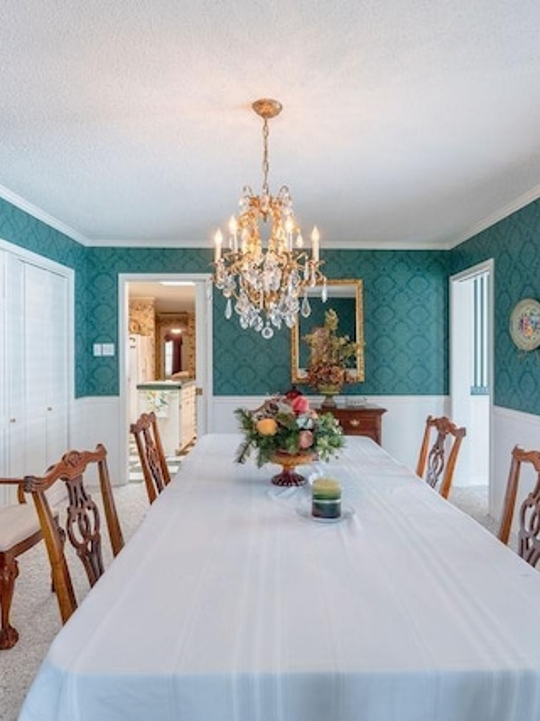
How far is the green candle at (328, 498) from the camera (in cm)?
166.9
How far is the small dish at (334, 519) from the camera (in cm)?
170.4
